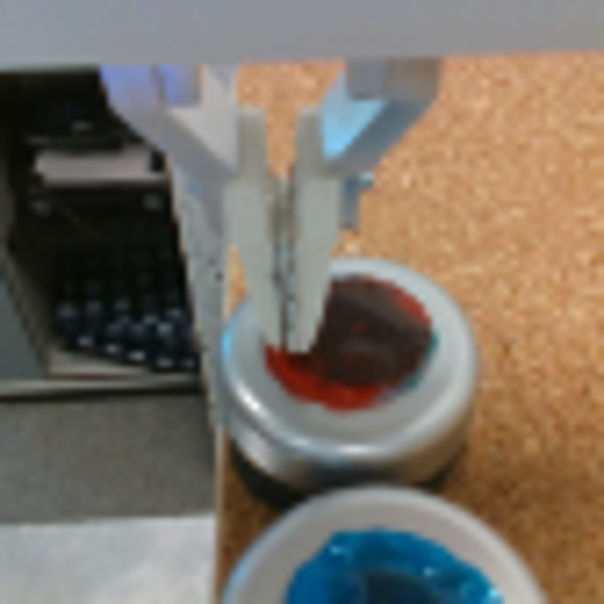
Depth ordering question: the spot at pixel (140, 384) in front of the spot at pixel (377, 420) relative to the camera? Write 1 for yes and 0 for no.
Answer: 0
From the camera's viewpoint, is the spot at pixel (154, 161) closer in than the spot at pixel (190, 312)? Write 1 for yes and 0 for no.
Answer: 1
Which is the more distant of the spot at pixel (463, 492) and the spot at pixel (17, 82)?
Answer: The spot at pixel (17, 82).
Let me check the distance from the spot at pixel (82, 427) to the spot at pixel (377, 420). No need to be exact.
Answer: ~170 centimetres.
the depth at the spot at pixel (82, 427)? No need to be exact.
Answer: ~177 centimetres.
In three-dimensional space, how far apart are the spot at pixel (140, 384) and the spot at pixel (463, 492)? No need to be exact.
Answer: ~160 centimetres.
